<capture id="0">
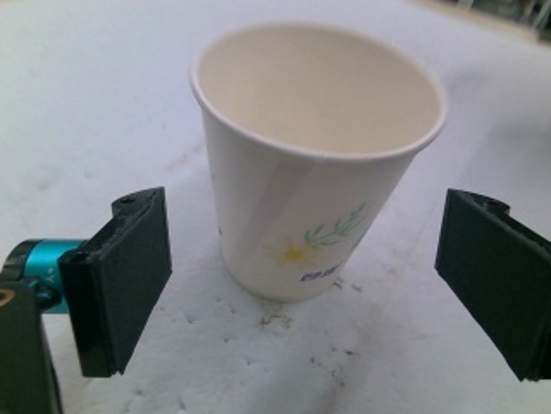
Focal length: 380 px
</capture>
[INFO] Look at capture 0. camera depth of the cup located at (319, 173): 3.4 in.
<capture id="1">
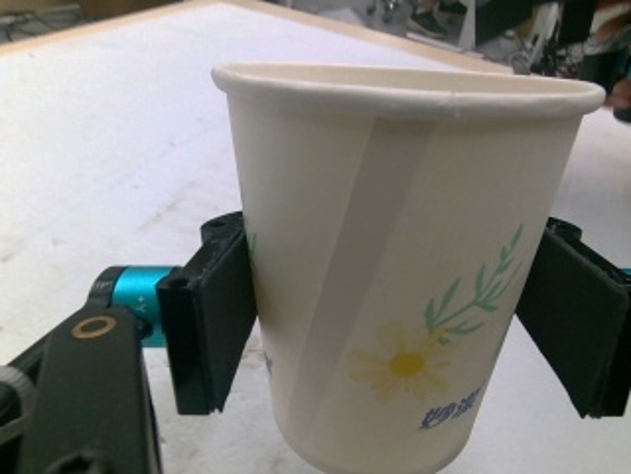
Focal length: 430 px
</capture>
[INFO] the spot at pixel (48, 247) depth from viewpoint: 8.2 in.
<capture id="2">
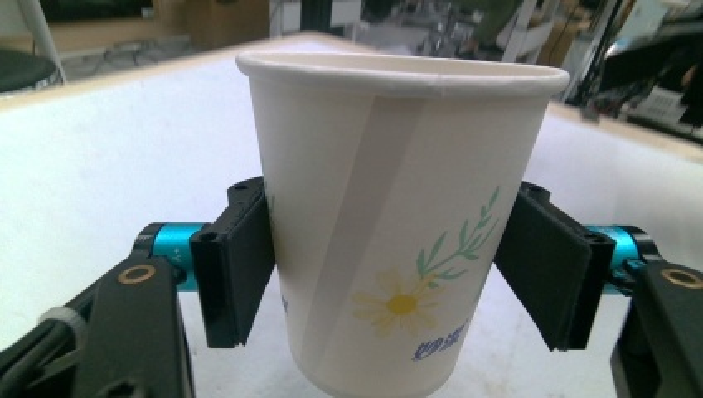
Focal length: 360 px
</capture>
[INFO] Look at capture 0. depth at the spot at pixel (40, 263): 3.0 in.
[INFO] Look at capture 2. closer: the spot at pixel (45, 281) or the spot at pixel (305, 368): The spot at pixel (305, 368).
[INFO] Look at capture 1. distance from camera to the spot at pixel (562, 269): 3.1 in.
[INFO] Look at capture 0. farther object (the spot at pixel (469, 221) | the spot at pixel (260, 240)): The spot at pixel (260, 240).
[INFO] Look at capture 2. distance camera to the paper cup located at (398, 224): 2.7 in.
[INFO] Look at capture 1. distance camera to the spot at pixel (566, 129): 2.4 in.
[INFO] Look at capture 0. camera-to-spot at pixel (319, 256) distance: 4.7 in.
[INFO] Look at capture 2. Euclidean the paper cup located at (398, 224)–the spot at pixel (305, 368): 2.2 in.
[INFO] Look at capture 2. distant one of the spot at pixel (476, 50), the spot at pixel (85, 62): The spot at pixel (476, 50).
